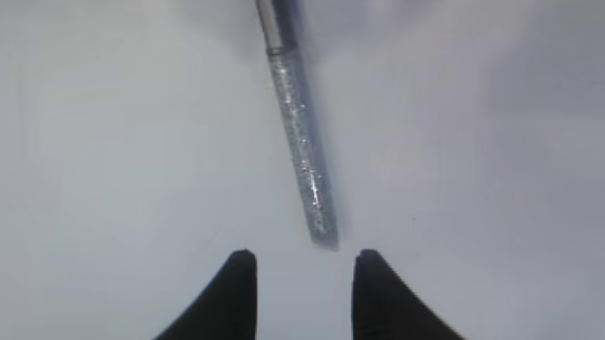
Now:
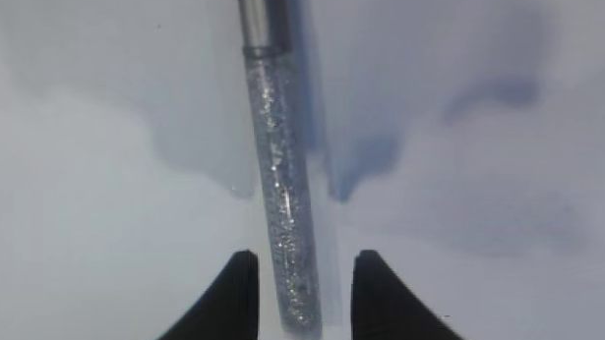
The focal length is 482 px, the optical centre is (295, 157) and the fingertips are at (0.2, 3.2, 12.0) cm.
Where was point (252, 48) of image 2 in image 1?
[271, 49]
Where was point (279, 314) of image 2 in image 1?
[307, 226]
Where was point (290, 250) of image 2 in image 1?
[312, 176]
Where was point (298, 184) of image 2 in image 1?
[312, 135]
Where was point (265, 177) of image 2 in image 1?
[289, 132]
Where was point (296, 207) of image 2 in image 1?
[313, 148]
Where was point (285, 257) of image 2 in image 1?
[309, 182]
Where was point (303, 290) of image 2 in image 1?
[322, 207]
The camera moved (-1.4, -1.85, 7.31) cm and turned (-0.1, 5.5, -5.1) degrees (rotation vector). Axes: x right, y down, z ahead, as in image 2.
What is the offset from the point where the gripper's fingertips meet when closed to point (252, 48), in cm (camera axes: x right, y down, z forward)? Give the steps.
Same point in image 1: (271, 49)
Lens distortion: small
With the camera's turn undone = (271, 49) rotated by (0.1, -5.5, 5.1) degrees = (234, 43)
Parallax in x = 234 - 252 = -18 px
Pixels from centre = 234 - 295 = -61 px
Depth = (focal length × move right - pixels from centre × move ahead) / parallax = (482 × (-1.4) - (-61) × 7.31) / (-18) = (-674.8 - (-445.91)) / (-18) = -228.89 / (-18) = 12.7 cm
Right of the camera = (x - centre x) × depth / focal length = (252 - 295) × 12.7 / 482 = -1.1 cm
Down from the camera = (y - centre y) × depth / focal length = (48 - 157) × 12.7 / 482 = -2.9 cm
From the fingertips = (right, down, depth) - fingertips = (-1.1, -2.9, 12.7) - (0.2, 3.2, 12.0) = (-1.3, -6.1, 0.7) cm
Would the fingertips close on that exact spot? no
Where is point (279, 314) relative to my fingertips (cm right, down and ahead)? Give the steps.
Same point in image 1: (307, 226)
Lens distortion: small
With the camera's turn undone = (307, 226) rotated by (0.1, -5.5, 5.1) degrees = (255, 224)
Parallax in y = 224 - 314 = -90 px
Pixels from centre = 224 - 157 = 67 px
Depth = (focal length × move down - pixels from centre × move ahead) / parallax = (482 × (-1.85) - 67 × 7.31) / (-90) = (-891.7 - 489.77) / (-90) = -1381.47 / (-90) = 15.3 cm
Right of the camera = (x - centre x) × depth / focal length = (279 - 295) × 15.3 / 482 = -0.5 cm
Down from the camera = (y - centre y) × depth / focal length = (314 - 157) × 15.3 / 482 = 5.0 cm
From the fingertips = (right, down, depth) - fingertips = (-0.5, 5.0, 15.3) - (0.2, 3.2, 12.0) = (-0.7, 1.8, 3.3) cm
Would the fingertips close on that exact spot? no
